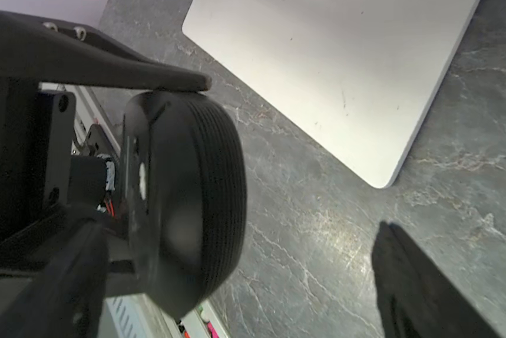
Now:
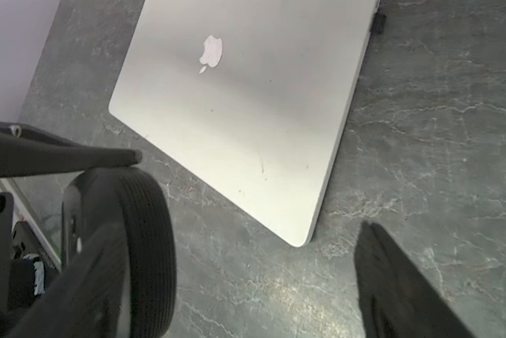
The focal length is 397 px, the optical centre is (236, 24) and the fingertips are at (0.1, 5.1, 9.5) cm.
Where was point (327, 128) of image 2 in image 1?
[426, 71]
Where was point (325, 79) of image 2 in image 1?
[429, 18]
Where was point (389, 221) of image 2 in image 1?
[493, 179]
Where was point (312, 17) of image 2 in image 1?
out of view
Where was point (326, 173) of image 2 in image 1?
[420, 118]
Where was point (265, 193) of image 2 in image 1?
[345, 129]
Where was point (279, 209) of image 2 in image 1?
[360, 147]
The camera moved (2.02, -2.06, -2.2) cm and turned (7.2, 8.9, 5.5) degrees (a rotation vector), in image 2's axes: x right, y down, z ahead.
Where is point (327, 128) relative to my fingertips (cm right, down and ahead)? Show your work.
In image 1: (426, 71)
Lens distortion: small
Without the rotation = (426, 71) rotated by (-7.2, -8.9, -5.5) degrees = (364, 103)
Parallax in x = 364 - 327 = 37 px
Pixels from centre = 364 - 236 = 128 px
Depth = (focal length × move right - pixels from centre × move ahead) / parallax = (397 × 2.02 - 128 × (-2.2)) / 37 = (801.94 - (-281.6)) / 37 = 1083.54 / 37 = 29.3 cm
Right of the camera ≈ 6.7 cm
Down from the camera ≈ 7.1 cm
Offset = (right, down, depth) - fingertips = (6.7, 7.1, 29.3) - (0.1, 5.1, 9.5) = (6.6, 2.0, 19.8) cm
Would the fingertips close on that exact spot? no
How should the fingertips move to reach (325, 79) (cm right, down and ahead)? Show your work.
In image 1: (429, 18)
Lens distortion: small
Without the rotation = (429, 18) rotated by (-7.2, -8.9, -5.5) degrees = (359, 52)
Parallax in x = 359 - 325 = 34 px
Pixels from centre = 359 - 236 = 123 px
Depth = (focal length × move right - pixels from centre × move ahead) / parallax = (397 × 2.02 - 123 × (-2.2)) / 34 = (801.94 - (-270.6)) / 34 = 1072.54 / 34 = 31.5 cm
Right of the camera ≈ 7.1 cm
Down from the camera ≈ 4.1 cm
Offset = (right, down, depth) - fingertips = (7.1, 4.1, 31.5) - (0.1, 5.1, 9.5) = (7.0, -1.0, 22.0) cm
Would the fingertips close on that exact spot? no
